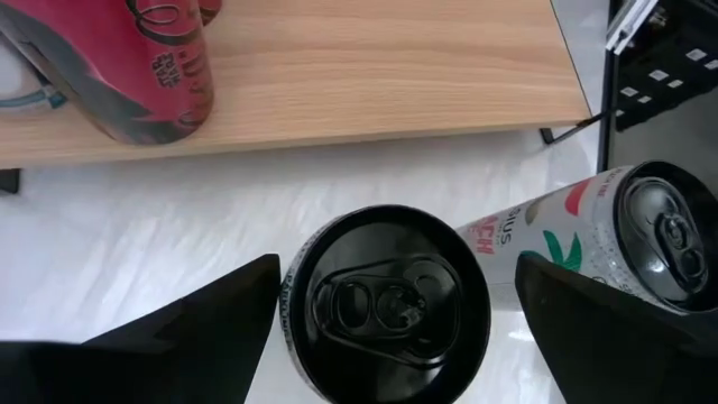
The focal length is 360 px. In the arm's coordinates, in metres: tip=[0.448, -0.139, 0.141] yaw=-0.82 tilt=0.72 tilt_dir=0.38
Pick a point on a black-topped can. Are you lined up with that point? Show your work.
Black-topped can: pixel (384, 303)
Spot straight below the gripper: (395, 268)
Error right in the picture ≈ -0.009 m
Error up in the picture ≈ -0.011 m
Picture right, in the arm's axes = (cos(yaw), sin(yaw)) = (cos(-0.82), sin(-0.82)) = (0.682, -0.731)
Picture up, in the arm's axes = (-sin(yaw), cos(yaw)) = (0.731, 0.682)
Move = error right · picture right + error up · picture up = -0.009 · (0.682, -0.731) + (-0.011) · (0.731, 0.682) = (-0.014, -0.001) m
New position = tip + move = (0.448, -0.139) + (-0.014, -0.001) = (0.434, -0.140) m
Length of the move = √((-0.014)² + (-0.001)²) = 0.014 m
Lined up (within 0.02 m)? 0.014 < 0.02, so yes
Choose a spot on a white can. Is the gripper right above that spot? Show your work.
White can: pixel (611, 237)
Spot straight below the gripper: (395, 268)
Error right in the picture ≈ 0.073 m
Error up in the picture ≈ 0.012 m
Picture right, in the arm's axes = (cos(yaw), sin(yaw)) = (cos(-0.82), sin(-0.82)) = (0.682, -0.731)
Picture up, in the arm's axes = (-sin(yaw), cos(yaw)) = (0.731, 0.682)
Move = error right · picture right + error up · picture up = 0.073 · (0.682, -0.731) + 0.012 · (0.731, 0.682) = (0.059, -0.045) m
New position = tip + move = (0.448, -0.139) + (0.059, -0.045) = (0.507, -0.184) m
Length of the move = √(0.059² + (-0.045)²) = 0.074 m
Lined up (within 0.02 m)? 0.074 ≥ 0.02, so no
